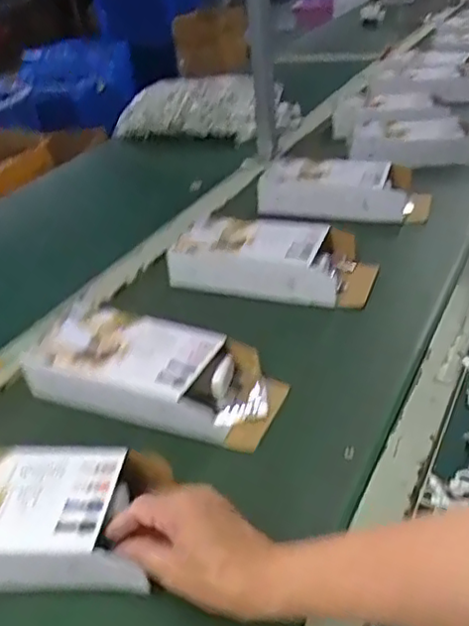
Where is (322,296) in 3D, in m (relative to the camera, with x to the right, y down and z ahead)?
(0.106, -0.020, 0.752)

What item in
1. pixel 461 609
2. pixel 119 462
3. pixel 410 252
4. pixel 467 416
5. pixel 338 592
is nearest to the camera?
pixel 461 609

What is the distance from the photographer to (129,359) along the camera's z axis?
2.019 feet

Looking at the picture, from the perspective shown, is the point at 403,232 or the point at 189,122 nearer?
the point at 403,232

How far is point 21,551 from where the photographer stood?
450 millimetres

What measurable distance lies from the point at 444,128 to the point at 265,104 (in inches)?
12.03

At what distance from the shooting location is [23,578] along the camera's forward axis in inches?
18.47

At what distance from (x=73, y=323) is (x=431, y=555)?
1.509ft

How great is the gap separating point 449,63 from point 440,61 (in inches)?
0.95

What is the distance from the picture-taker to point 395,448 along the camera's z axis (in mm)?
539

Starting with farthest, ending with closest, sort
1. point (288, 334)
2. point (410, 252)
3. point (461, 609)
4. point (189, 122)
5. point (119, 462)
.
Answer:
1. point (189, 122)
2. point (410, 252)
3. point (288, 334)
4. point (119, 462)
5. point (461, 609)

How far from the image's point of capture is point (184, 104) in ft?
4.195

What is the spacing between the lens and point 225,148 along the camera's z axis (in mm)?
1259

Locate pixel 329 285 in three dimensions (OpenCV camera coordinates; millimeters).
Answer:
(115, -33, 758)

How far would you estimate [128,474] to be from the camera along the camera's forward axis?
0.522m

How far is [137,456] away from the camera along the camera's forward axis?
528 millimetres

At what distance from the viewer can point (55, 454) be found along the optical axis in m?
0.522

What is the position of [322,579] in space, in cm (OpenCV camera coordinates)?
(5.1, 15.4, 36.0)

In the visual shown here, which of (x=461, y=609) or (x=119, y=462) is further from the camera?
(x=119, y=462)

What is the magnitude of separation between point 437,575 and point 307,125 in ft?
3.676

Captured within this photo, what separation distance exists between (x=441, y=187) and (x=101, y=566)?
0.762 metres

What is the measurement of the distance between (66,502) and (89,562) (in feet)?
0.178

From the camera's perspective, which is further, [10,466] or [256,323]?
[256,323]
